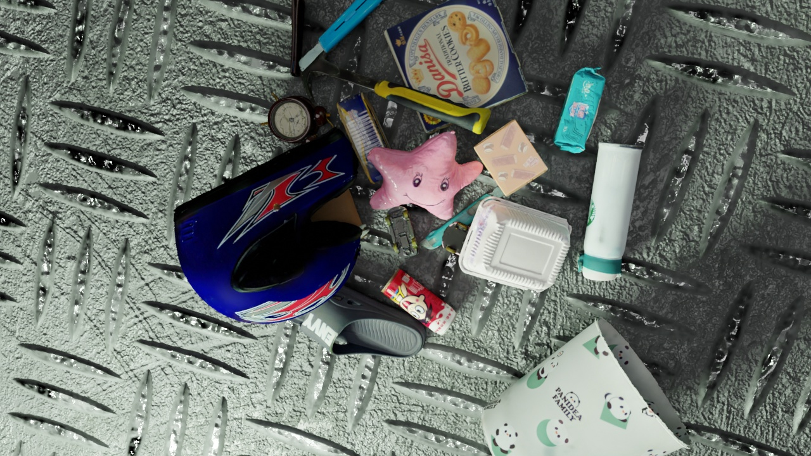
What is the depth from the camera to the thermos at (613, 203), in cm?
94.6
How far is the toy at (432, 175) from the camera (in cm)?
92.9
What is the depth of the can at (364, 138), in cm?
97.4
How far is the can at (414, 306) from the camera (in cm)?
102.3
